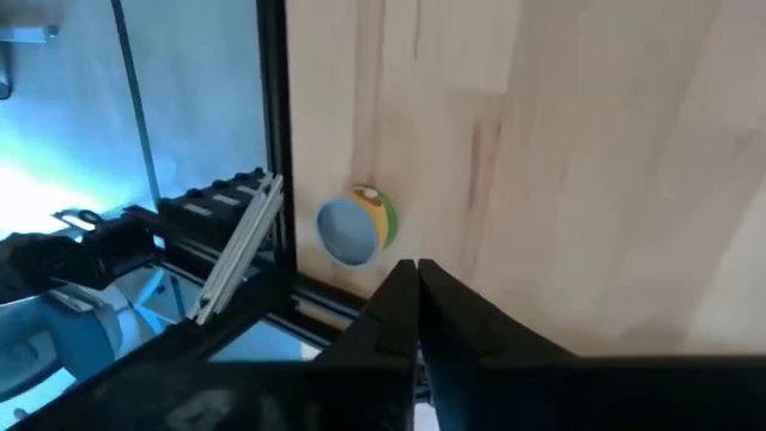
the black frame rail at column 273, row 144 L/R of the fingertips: left
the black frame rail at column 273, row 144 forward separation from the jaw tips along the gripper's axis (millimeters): 281
